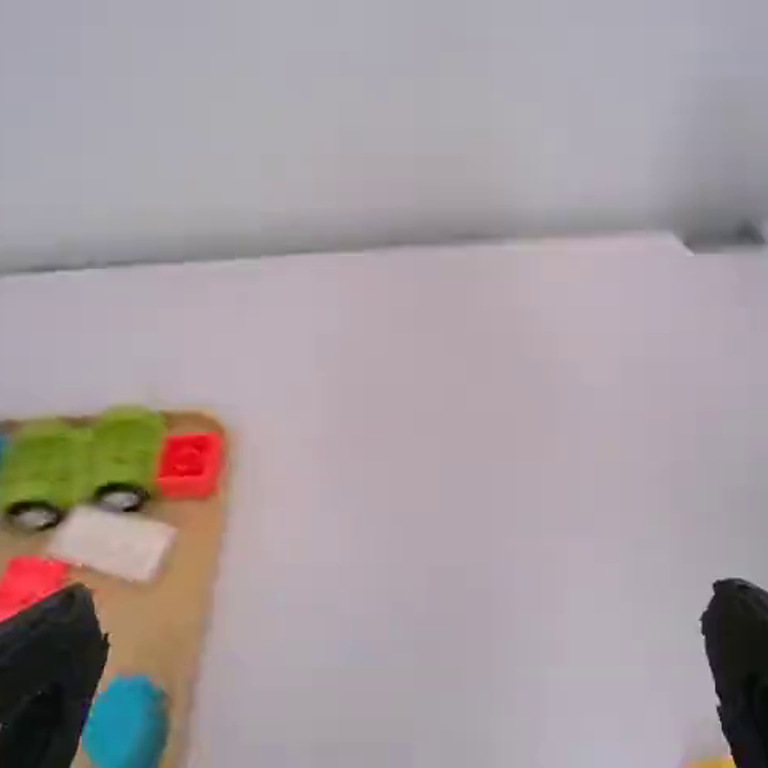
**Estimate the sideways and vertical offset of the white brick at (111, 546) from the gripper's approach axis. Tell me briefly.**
Move 0.160 m to the left and 0.153 m down.

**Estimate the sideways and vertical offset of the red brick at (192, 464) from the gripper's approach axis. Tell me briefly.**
Move 0.122 m to the left and 0.125 m down.

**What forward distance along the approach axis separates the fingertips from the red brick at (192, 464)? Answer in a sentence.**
Along the tool axis, the red brick at (192, 464) sits beyond the tool tip by 0.235 m.

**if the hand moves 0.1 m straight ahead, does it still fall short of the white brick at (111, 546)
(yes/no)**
Yes.

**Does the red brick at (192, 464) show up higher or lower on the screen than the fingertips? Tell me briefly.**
In the photo, the red brick at (192, 464) appears higher than the fingertips.

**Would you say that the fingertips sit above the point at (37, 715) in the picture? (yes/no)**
Yes.

